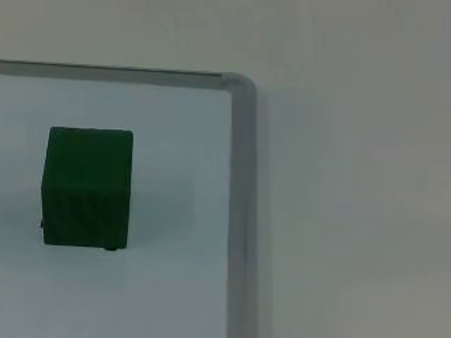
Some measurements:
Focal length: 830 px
<question>Give your best guess for how wide the green cube is.</question>
<answer>about 47mm</answer>
<question>Along whichever side is longest, how long is the green cube?</question>
<answer>about 67mm</answer>
<question>Report the depth value at the green cube.</question>
<answer>about 458mm</answer>
